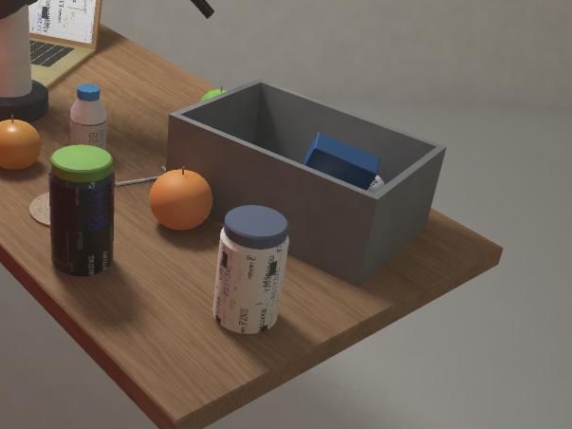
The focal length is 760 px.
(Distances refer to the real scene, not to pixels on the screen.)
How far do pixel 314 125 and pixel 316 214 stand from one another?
0.23 metres

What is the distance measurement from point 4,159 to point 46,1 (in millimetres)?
551

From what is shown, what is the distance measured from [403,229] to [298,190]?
0.16 metres

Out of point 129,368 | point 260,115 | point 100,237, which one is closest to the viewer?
point 129,368

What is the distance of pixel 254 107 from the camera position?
1115mm

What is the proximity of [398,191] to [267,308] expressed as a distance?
0.22 m

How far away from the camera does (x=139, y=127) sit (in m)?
1.20

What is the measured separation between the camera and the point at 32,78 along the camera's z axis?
128.3cm

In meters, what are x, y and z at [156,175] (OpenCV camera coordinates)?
(-0.182, -0.055, 1.071)

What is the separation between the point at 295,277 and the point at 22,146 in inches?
15.92

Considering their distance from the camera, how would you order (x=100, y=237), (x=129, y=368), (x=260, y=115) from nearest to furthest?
(x=129, y=368)
(x=100, y=237)
(x=260, y=115)

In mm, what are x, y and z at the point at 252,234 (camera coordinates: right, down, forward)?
(-32, 20, 735)

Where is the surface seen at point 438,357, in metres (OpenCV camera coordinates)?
(0.432, 0.404, 2.140)

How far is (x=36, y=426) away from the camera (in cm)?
174.1

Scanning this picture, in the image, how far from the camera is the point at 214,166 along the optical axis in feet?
3.12

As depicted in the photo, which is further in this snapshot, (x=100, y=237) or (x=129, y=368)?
(x=100, y=237)

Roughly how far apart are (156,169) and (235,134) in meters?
0.12

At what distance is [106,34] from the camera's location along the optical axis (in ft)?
5.12

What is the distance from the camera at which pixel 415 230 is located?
1.01 meters

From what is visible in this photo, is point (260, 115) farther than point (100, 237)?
Yes

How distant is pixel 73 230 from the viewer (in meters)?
0.81

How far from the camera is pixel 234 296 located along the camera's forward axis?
0.77 meters
